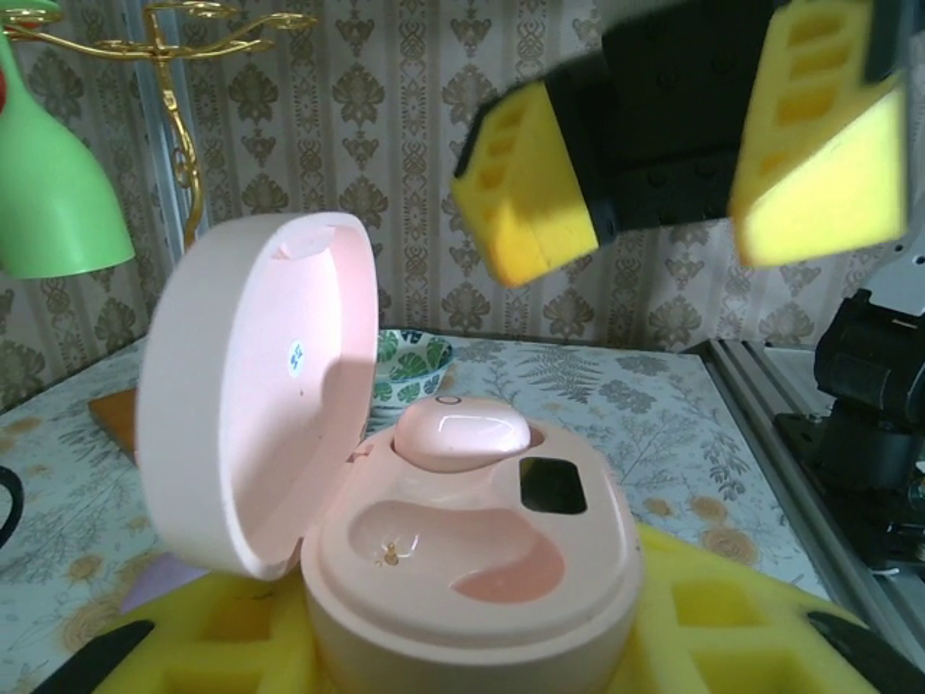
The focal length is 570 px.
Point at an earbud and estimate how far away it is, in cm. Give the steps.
Position in the image: (448, 433)
Opposite edges: (395, 434), (529, 434)
Size in the image = 529 − 395 = 134 px
Physical size ≈ 2.0 cm
Depth = focal length × physical size / size in the image = 570 × 2.0 / 134 = 8.5 cm
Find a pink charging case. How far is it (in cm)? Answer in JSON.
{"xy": [483, 577], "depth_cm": 6.1}
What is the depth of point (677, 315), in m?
0.742
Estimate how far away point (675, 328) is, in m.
0.749
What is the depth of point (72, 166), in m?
0.379
